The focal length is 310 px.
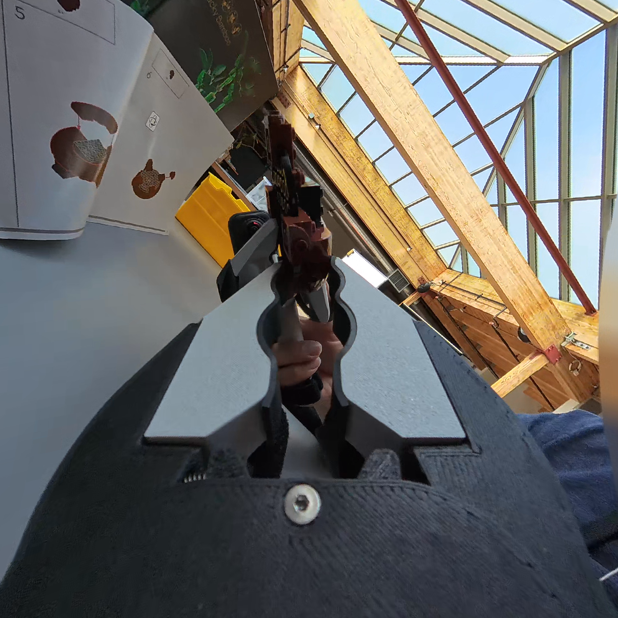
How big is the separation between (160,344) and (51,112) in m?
0.178

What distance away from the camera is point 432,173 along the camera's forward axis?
4.346 metres

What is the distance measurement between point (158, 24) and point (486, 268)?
5439 mm

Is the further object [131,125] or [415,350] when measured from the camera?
[131,125]

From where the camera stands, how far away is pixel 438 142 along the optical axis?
422.7cm

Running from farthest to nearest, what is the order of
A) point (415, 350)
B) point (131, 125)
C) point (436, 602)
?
point (131, 125), point (415, 350), point (436, 602)

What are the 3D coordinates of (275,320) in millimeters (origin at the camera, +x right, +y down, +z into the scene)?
(-11, 3, 105)

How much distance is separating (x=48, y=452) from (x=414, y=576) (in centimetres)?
16.3

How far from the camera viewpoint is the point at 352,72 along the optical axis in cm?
387.3

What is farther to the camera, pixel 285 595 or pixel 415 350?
pixel 415 350

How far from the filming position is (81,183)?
223mm

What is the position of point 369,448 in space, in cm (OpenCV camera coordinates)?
(1.4, 3.1, 7.2)

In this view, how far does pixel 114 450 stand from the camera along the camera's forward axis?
0.211ft

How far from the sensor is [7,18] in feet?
0.575

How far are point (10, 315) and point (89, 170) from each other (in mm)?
121

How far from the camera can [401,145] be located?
13.859 feet

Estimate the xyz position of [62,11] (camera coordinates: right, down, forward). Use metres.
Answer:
(-0.160, -0.195, 0.190)

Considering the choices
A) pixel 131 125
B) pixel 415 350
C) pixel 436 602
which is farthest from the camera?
pixel 131 125

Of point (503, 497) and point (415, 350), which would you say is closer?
point (503, 497)

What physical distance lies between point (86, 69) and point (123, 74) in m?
0.029

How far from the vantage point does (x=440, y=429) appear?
6.7 cm

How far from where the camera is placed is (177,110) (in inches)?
12.64

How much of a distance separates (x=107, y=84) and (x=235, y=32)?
15.4cm
